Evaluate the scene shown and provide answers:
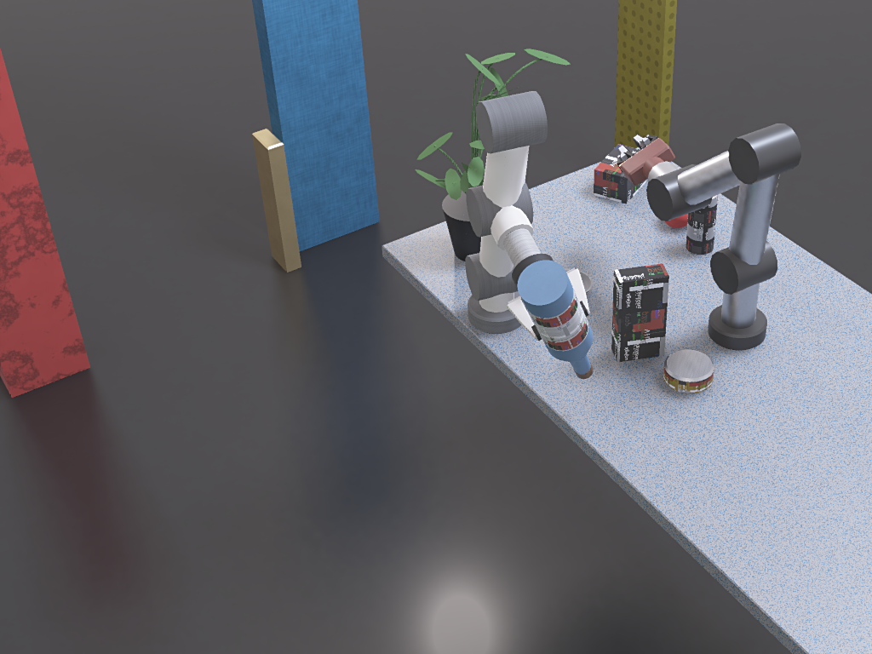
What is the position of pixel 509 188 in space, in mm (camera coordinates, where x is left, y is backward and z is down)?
(-119, -2175, -224)

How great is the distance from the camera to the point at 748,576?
1.968m

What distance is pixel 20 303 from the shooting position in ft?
11.181

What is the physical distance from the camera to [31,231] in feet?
10.888

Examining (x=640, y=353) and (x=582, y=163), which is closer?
(x=640, y=353)

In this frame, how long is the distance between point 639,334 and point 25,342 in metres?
1.821

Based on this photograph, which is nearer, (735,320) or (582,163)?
(735,320)

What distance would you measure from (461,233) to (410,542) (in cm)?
83.5

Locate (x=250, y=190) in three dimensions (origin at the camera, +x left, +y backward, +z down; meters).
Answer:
(0.592, -4.292, -0.437)

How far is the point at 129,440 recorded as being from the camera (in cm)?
338.9

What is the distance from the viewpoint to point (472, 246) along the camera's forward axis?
2.594 metres

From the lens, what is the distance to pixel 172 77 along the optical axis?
194.54 inches

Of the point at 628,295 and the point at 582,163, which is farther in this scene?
the point at 582,163

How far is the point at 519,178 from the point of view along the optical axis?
217.1 cm

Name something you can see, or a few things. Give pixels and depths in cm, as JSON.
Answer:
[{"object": "bottle", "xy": [557, 314], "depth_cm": 198.2}]

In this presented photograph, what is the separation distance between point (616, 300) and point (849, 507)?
20.42 inches

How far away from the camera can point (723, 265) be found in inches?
90.36

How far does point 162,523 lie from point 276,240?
104.3 centimetres
